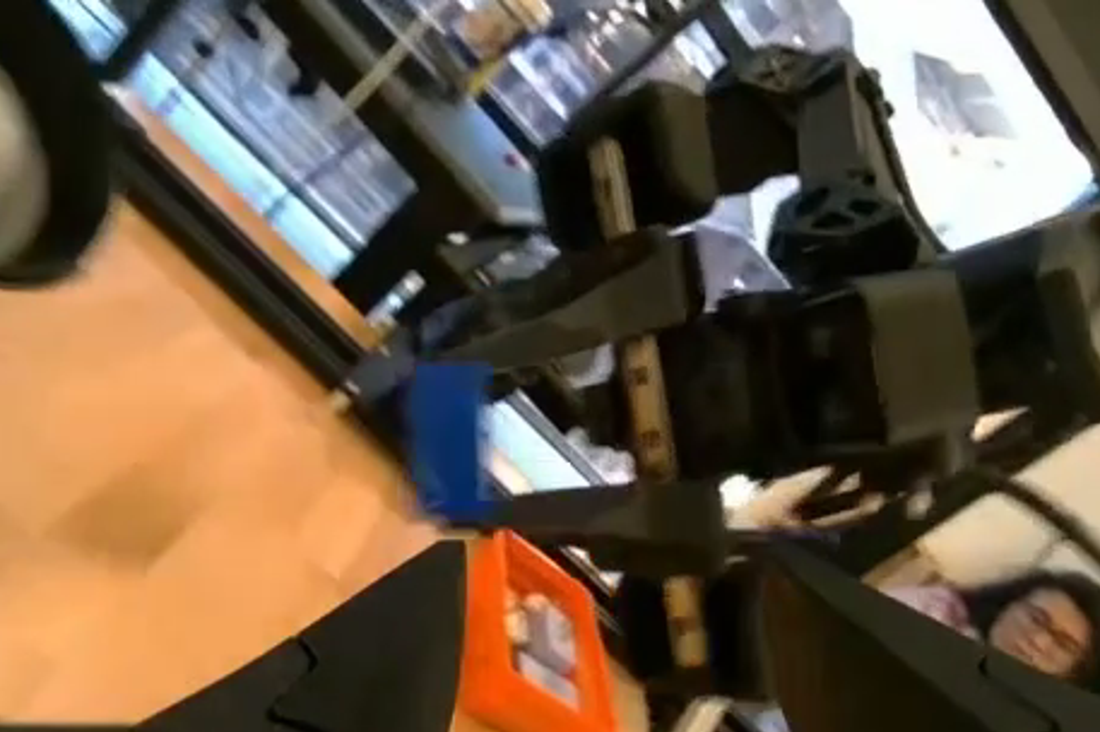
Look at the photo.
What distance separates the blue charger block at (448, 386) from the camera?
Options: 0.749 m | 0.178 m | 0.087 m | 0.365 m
0.178 m
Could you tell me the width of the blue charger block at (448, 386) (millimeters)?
17 mm
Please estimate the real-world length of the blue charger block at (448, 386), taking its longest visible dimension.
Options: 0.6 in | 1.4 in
1.4 in
